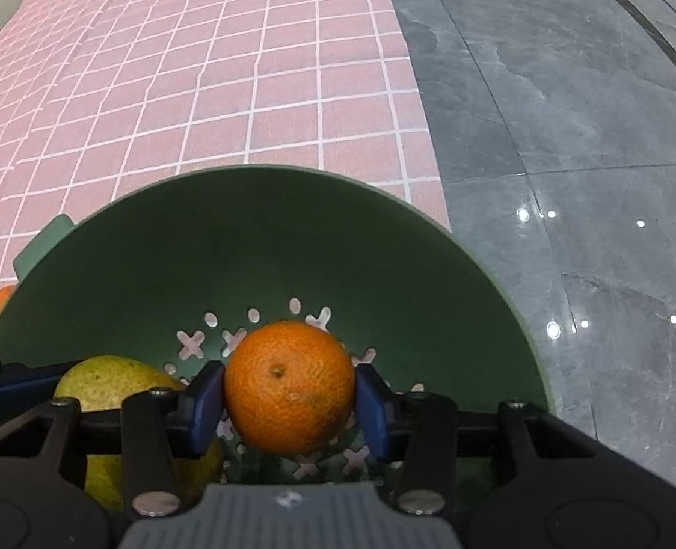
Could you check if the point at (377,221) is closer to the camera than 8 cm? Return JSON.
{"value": false}
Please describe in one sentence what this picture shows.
A gripper holds an orange citrus fruit over a green perforated basket containing a yellowish-green fruit, beside a pink checked cloth and a grey tiled floor.
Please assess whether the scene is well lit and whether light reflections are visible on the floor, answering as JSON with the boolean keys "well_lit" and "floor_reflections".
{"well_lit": true, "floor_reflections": true}
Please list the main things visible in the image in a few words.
Gripper, orange citrus fruit, yellowish-green fruit, green basket, pink checked cloth, grey tiled floor.
